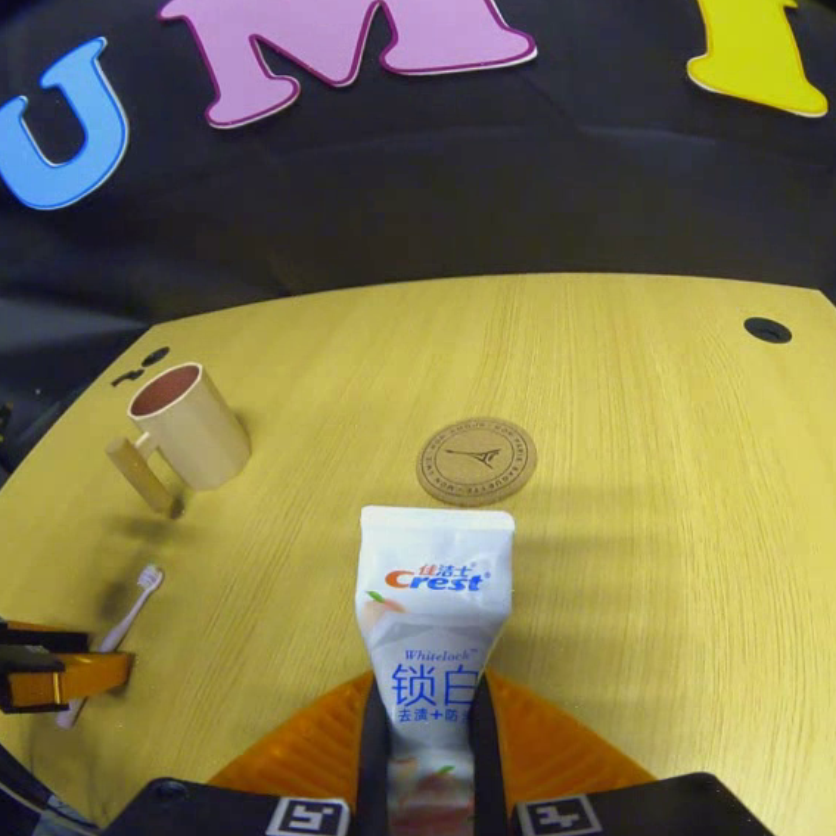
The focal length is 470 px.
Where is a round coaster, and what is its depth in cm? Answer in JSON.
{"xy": [476, 454], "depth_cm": 35.4}
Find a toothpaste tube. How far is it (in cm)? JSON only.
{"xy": [438, 553], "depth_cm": 12.9}
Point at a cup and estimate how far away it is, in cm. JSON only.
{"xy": [189, 425], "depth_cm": 35.6}
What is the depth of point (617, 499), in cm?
29.6
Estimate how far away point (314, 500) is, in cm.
36.3
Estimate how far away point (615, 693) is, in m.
0.209
